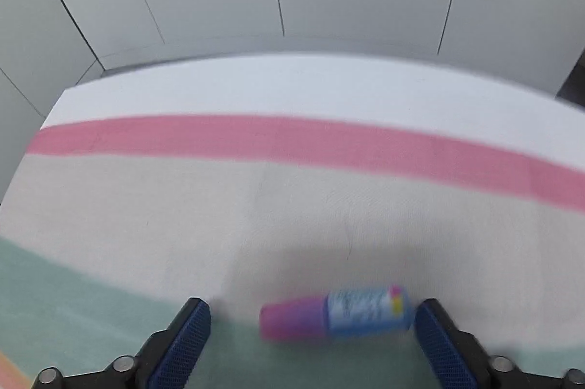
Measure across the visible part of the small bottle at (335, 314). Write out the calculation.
True span ≈ 1.6 cm
Edge pixels: (333, 292), (337, 335)
Apparent span = √((337 − 333)² + (335 − 292)²) = 43 px
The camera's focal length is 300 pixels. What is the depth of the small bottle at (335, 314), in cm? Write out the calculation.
Depth = focal length × true span / apparent span = 300 × 1.6 / 43 = 11.2 cm
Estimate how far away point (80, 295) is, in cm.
12.9
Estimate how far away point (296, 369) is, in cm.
11.3
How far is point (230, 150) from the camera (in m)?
0.157
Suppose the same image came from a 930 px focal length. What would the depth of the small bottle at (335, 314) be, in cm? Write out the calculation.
Depth = focal length × true span / apparent span = 930 × 1.6 / 43 = 34.6 cm
